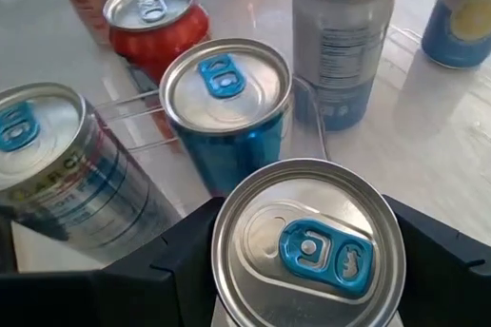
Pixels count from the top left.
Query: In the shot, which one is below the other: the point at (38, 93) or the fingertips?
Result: the fingertips
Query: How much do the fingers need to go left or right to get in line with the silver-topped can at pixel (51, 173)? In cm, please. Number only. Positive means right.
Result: -7.9
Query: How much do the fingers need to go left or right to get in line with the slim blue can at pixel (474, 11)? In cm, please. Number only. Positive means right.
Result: 15.8
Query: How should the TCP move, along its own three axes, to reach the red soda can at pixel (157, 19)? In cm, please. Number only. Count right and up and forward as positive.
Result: (-7.8, 6.7, 10.1)
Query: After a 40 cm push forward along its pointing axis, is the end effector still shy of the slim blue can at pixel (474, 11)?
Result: no
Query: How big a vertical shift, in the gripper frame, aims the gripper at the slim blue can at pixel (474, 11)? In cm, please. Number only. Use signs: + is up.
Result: 7.8
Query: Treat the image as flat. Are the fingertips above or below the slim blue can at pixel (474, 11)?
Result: below
